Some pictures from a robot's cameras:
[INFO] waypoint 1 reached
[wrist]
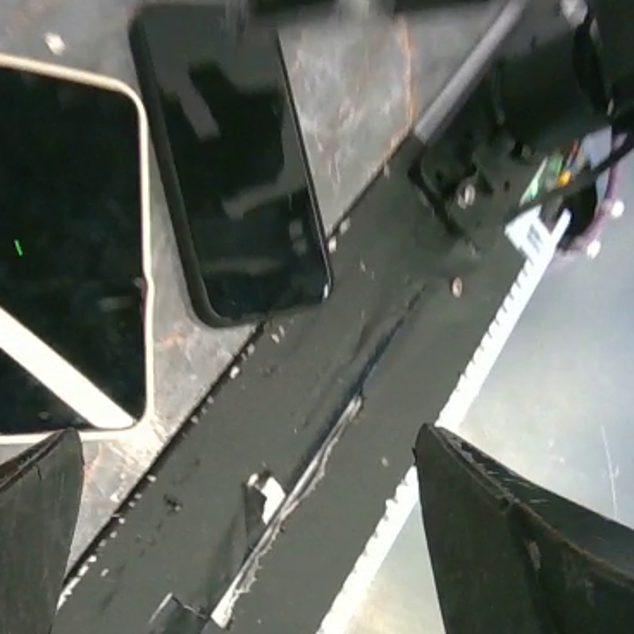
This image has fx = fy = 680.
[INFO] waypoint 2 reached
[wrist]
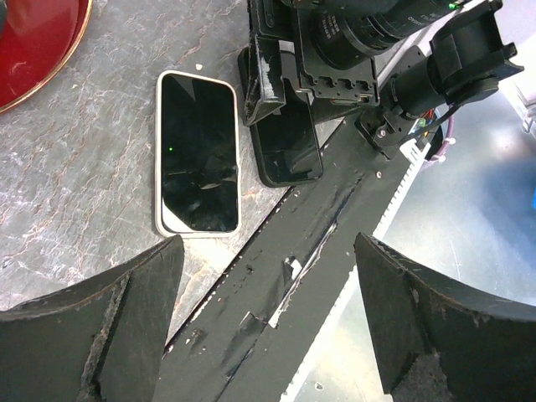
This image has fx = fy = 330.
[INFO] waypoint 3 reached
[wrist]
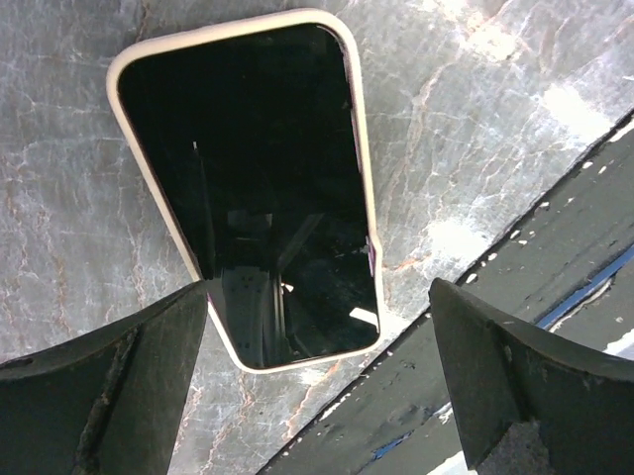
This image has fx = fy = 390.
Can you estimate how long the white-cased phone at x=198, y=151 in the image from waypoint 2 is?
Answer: About 15.0 centimetres, I think.
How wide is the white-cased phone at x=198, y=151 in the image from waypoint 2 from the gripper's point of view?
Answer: The white-cased phone at x=198, y=151 in the image from waypoint 2: about 7.6 centimetres.
